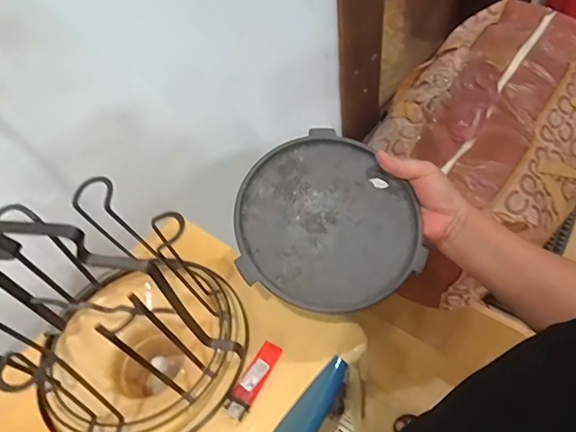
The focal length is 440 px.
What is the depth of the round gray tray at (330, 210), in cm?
43.8
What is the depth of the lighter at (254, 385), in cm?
42.7
